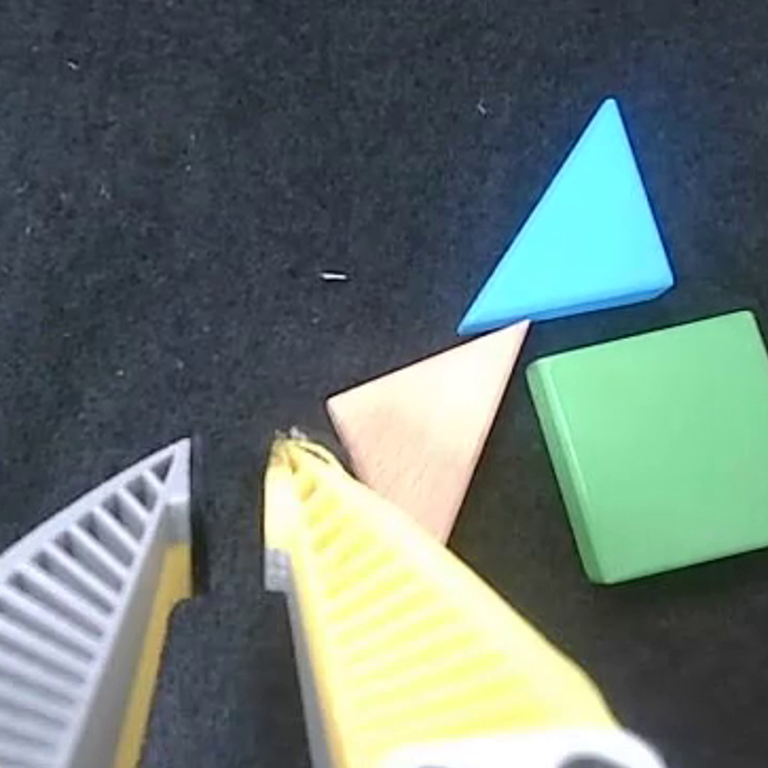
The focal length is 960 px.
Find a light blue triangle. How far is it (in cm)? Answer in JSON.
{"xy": [576, 238], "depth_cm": 15.1}
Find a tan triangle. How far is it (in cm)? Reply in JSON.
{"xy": [428, 432], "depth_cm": 14.5}
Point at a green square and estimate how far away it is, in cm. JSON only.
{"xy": [675, 443], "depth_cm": 14.2}
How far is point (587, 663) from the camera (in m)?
0.143
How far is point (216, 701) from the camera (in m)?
0.143
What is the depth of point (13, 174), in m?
0.163
